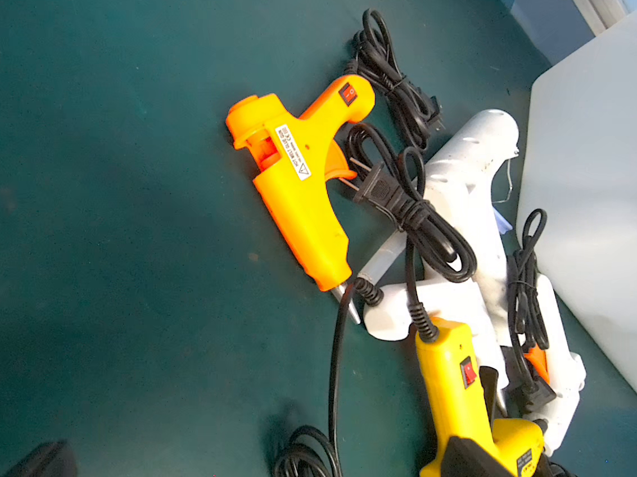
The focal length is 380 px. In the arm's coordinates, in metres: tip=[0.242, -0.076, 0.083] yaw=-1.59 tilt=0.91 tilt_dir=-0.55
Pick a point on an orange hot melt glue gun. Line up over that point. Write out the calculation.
Orange hot melt glue gun: pixel (297, 155)
Where the gripper would land: (169, 400)
Offset right in the image ≈ 0.049 m
Offset up in the image ≈ 0.102 m
Image right, in the arm's axes = (cos(yaw), sin(yaw)) = (cos(-1.59), sin(-1.59)) = (-0.019, -1.000)
Image up, in the arm's axes = (-sin(yaw), cos(yaw)) = (1.000, -0.019)
Move = offset right × image right + offset up × image up = 0.049 × (-0.019, -1.000) + 0.102 × (1.000, -0.019) = (0.101, -0.051) m
Target = tip + move = (0.242, -0.076) + (0.101, -0.051) = (0.343, -0.127) m
Distance to move = √(0.101² + (-0.051)²) = 0.113 m
Lined up to begin with (within 0.02 m)? 0.113 ≥ 0.02, so no
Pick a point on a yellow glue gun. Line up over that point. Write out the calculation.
Yellow glue gun: pixel (511, 438)
Where the gripper would land: (169, 400)
Offset right in the image ≈ 0.209 m
Offset up in the image ≈ -0.034 m
Image right, in the arm's axes = (cos(yaw), sin(yaw)) = (cos(-1.59), sin(-1.59)) = (-0.019, -1.000)
Image up, in the arm's axes = (-sin(yaw), cos(yaw)) = (1.000, -0.019)
Move = offset right × image right + offset up × image up = 0.209 × (-0.019, -1.000) + (-0.034) × (1.000, -0.019) = (-0.038, -0.208) m
Target = tip + move = (0.242, -0.076) + (-0.038, -0.208) = (0.204, -0.284) m
Distance to move = √((-0.038)² + (-0.208)²) = 0.211 m
Lined up to begin with (within 0.02 m)? 0.211 ≥ 0.02, so no
